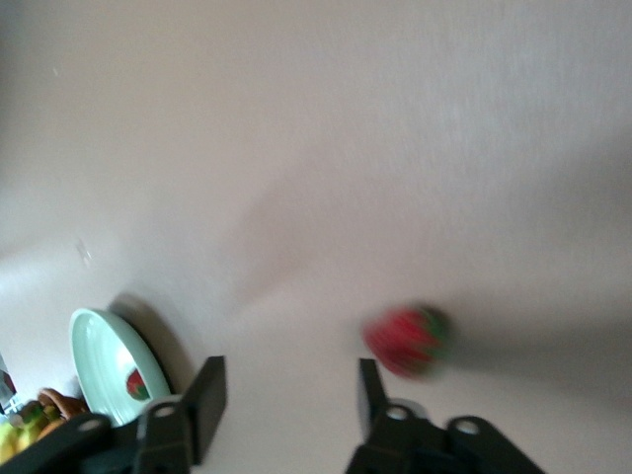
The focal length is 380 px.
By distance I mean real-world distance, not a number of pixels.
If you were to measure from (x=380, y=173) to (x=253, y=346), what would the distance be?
162mm

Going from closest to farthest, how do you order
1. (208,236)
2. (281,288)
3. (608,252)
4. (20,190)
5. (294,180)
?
(608,252)
(294,180)
(281,288)
(208,236)
(20,190)

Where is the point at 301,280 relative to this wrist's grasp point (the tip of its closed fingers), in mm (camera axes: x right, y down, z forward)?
(1, -35, 64)

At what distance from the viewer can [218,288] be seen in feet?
0.928

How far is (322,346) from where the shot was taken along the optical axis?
230 millimetres

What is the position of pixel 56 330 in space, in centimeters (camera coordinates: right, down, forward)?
(-39.4, 13.8, 56.9)

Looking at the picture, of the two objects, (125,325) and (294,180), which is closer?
(294,180)

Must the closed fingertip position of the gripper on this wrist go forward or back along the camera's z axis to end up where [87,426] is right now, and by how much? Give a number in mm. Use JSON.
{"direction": "back", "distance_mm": 59}

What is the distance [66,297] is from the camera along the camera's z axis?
50.4cm

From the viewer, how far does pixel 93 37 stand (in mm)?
308

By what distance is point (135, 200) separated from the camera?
0.328 meters

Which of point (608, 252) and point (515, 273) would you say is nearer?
point (608, 252)

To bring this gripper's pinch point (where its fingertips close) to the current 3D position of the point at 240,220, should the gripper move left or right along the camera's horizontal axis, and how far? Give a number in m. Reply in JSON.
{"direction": "left", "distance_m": 0.040}

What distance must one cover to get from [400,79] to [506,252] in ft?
0.277

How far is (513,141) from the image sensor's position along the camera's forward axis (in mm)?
142

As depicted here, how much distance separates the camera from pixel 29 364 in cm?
74.2

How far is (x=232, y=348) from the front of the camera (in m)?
0.291

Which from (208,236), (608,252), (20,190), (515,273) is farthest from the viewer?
(20,190)

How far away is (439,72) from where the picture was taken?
152 mm

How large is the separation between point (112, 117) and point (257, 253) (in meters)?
0.189

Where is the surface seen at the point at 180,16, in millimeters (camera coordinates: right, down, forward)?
(-87, -140, 238)

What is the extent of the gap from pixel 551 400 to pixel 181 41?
0.280 metres

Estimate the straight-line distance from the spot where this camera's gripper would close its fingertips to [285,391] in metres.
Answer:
0.109

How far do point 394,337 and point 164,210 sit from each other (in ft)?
0.689

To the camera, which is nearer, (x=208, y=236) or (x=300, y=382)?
(x=300, y=382)

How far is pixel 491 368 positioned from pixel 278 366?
0.142 meters

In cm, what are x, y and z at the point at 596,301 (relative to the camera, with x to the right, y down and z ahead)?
(10.1, 2.3, 13.7)
